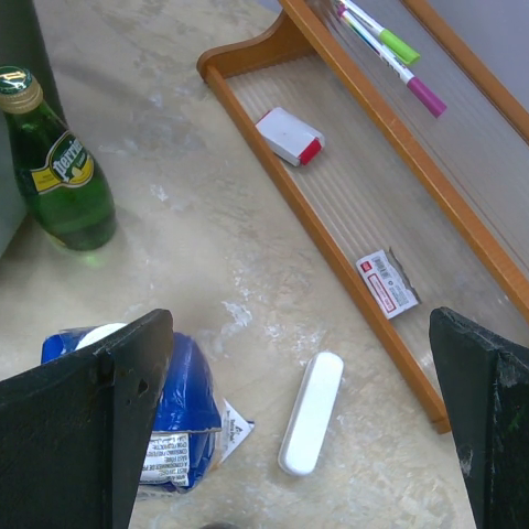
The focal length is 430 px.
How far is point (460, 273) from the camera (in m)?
0.496
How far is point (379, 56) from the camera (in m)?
0.387
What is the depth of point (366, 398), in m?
0.417
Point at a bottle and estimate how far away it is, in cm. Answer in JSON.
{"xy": [62, 184], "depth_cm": 33.1}
